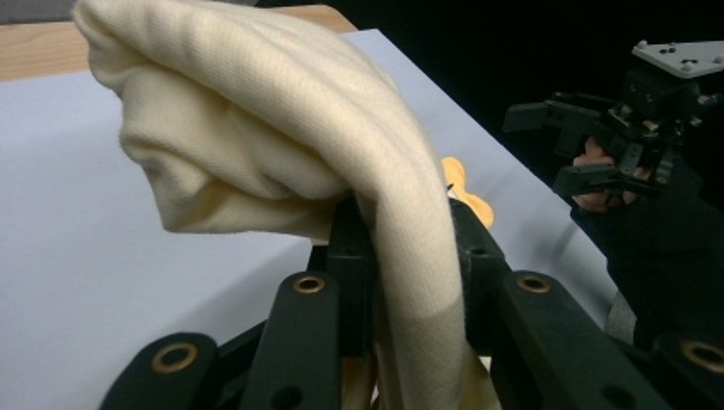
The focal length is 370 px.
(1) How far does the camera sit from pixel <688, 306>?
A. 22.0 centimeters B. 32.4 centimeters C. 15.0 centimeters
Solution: B. 32.4 centimeters
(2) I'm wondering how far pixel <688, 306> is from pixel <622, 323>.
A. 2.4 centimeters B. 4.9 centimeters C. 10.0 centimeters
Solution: C. 10.0 centimeters
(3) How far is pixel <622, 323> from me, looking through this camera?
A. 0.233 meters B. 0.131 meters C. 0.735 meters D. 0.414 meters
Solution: D. 0.414 meters
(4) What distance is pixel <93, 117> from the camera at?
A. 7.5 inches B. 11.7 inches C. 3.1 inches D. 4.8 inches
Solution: B. 11.7 inches
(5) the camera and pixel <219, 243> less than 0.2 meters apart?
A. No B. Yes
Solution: A. No
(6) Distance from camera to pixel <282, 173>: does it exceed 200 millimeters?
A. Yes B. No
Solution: B. No
